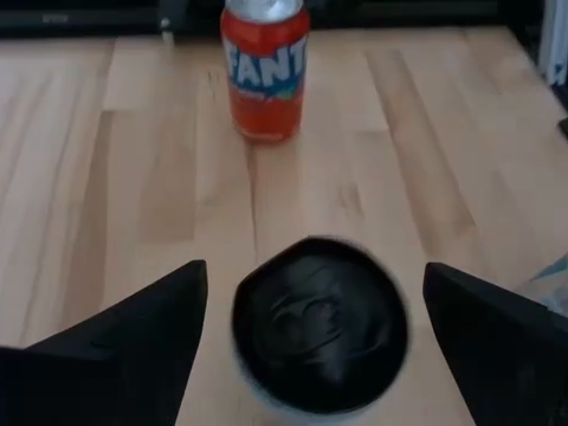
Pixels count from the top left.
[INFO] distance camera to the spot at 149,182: 0.33 m
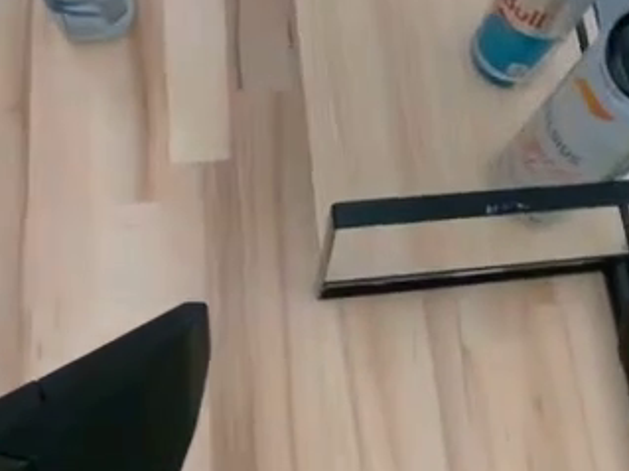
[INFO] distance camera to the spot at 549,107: 0.31 m
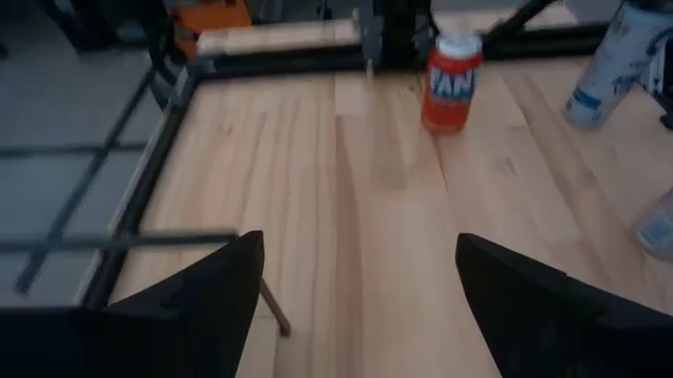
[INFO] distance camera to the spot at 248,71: 0.61 m
